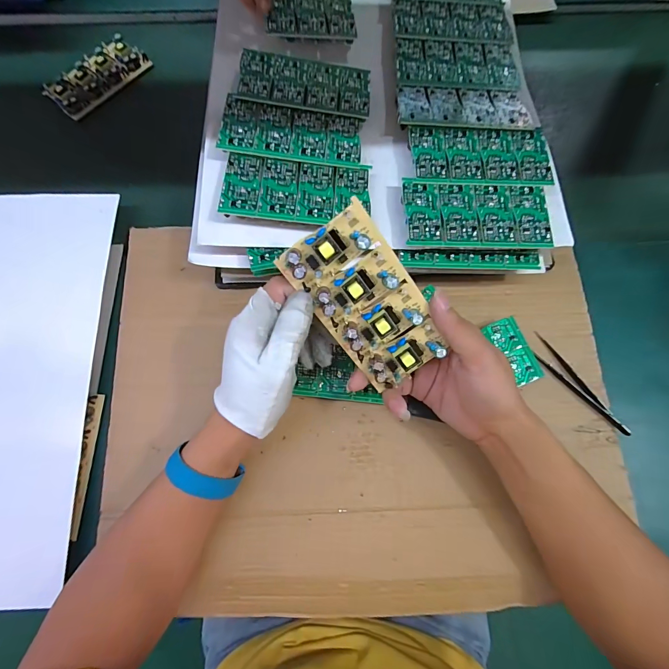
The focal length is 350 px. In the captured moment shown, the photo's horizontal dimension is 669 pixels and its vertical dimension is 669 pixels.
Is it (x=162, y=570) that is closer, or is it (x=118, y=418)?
(x=162, y=570)

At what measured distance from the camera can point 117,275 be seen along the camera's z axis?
0.398 m

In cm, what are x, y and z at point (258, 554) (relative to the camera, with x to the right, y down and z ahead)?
(-7.1, 20.4, 31.4)

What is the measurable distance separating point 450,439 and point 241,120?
0.375 meters

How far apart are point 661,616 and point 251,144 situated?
1.715ft

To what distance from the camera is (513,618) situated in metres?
0.822

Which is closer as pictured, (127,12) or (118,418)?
(118,418)

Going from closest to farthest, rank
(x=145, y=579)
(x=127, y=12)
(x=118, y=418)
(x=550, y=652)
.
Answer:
(x=145, y=579) → (x=118, y=418) → (x=127, y=12) → (x=550, y=652)

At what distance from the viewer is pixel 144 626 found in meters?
0.265

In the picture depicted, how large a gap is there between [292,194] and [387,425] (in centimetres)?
24.1

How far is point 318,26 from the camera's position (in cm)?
41.2

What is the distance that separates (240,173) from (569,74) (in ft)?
1.614

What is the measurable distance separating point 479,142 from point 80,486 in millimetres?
515

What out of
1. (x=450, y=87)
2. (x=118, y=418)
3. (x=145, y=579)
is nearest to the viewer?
(x=145, y=579)

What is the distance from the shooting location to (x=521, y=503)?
0.931 feet

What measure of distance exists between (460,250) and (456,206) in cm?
4.0

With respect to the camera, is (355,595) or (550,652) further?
(550,652)

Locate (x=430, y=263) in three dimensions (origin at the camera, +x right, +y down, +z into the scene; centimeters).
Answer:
(9.3, -6.8, 34.3)

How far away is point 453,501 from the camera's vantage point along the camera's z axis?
332 mm

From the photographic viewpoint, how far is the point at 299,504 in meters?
0.325

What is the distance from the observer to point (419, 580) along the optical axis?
1.037ft

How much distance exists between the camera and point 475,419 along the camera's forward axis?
11.04 inches

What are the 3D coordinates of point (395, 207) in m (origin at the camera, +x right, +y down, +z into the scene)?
(0.060, -0.124, 0.355)
